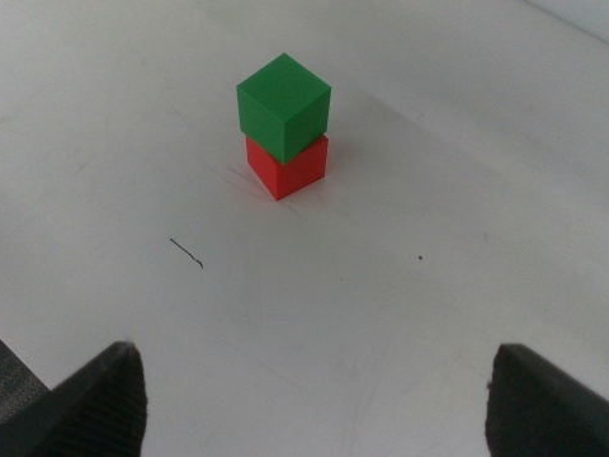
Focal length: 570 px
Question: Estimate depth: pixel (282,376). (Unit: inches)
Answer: About 15.9 in.

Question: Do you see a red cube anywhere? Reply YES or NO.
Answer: YES.

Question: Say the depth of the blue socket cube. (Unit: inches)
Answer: Can't see any blue socket cube.

